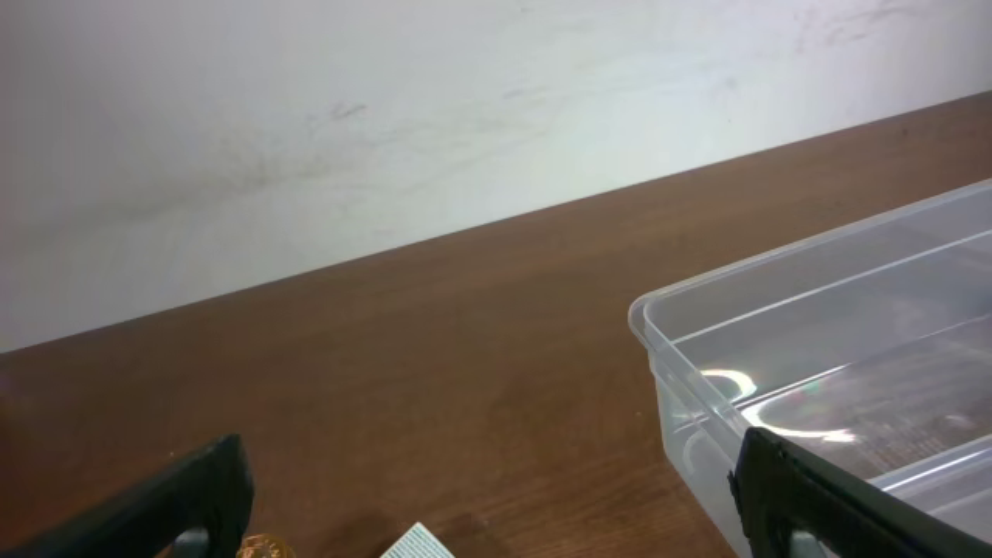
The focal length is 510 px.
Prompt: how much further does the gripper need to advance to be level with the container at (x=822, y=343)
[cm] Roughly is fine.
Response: 19 cm.

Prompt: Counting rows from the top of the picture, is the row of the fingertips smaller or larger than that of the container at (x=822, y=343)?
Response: Larger.

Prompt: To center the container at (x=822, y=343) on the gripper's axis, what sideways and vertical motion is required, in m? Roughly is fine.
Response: Right by 0.20 m, then down by 0.10 m.

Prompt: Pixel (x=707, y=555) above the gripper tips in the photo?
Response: No.

